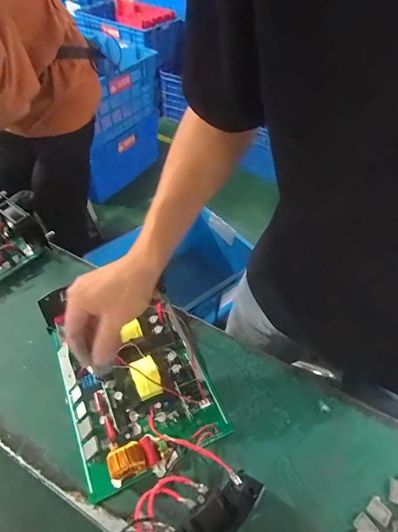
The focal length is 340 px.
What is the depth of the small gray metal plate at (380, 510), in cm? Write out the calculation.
Edge pixels: (370, 500), (390, 522)
Actual size ≈ 3.4 cm
Size in the image = sqrt((390 - 370)^2 + (522 - 500)^2) = 30 px
Distance from the camera = focal length * actual size / size in the image = 340 * 3.4 / 30 = 38.5 cm
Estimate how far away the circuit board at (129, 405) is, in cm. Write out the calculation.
Edge pixels: (59, 288), (141, 478)
Actual size ≈ 28.6 cm
Size in the image = sqrt((141 - 59)^2 + (478 - 288)^2) = 207 px
Distance from the camera = focal length * actual size / size in the image = 340 * 28.6 / 207 = 47.0 cm
